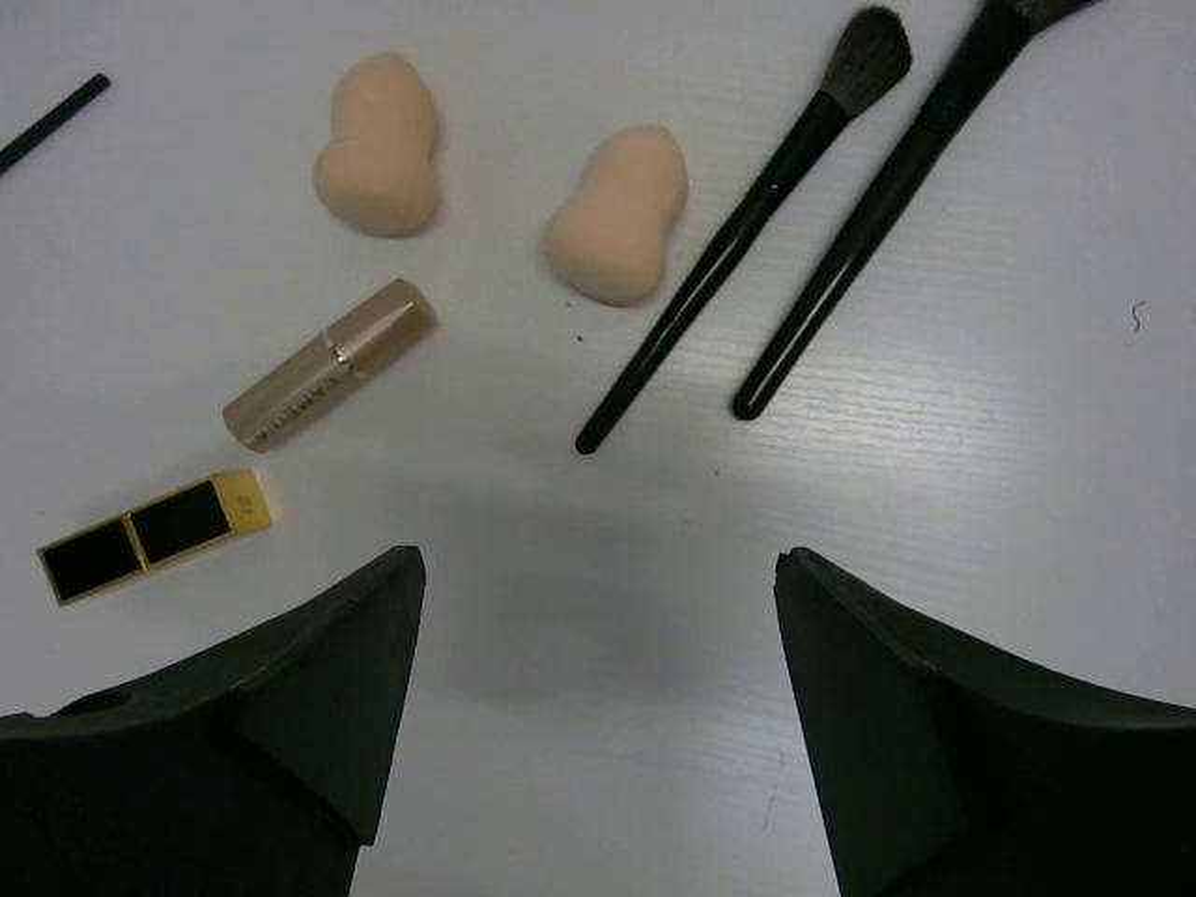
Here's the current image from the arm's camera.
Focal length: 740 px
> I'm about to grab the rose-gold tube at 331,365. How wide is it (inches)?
0.8 inches
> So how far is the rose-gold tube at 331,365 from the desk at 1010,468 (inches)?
9.1 inches
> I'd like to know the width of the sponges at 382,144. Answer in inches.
1.4 inches
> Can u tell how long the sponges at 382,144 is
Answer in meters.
0.056 meters
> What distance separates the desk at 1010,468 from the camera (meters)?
0.244 meters
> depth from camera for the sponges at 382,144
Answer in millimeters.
231 millimeters
